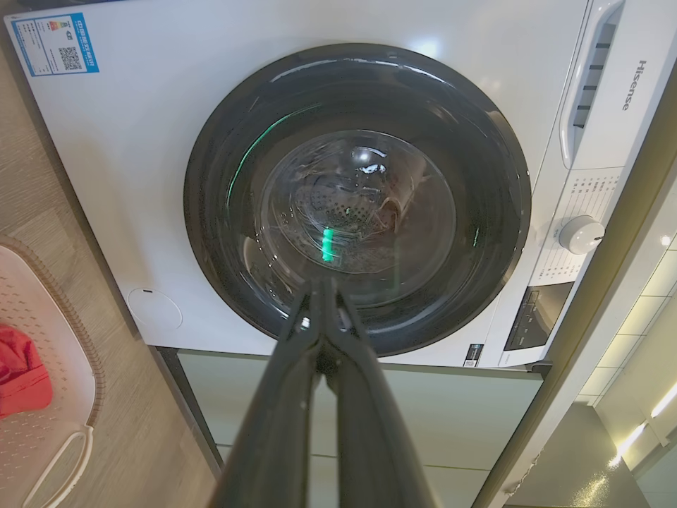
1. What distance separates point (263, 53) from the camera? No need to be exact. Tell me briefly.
Roughly 39 cm from the viewpoint.
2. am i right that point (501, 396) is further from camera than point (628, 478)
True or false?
False.
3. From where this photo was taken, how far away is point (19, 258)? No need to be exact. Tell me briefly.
About 34 cm from the camera.
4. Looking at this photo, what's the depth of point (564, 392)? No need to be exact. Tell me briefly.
68 cm.
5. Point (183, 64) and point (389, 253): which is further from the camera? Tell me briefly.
That's point (389, 253).
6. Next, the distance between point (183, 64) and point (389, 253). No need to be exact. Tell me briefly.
About 38 cm.
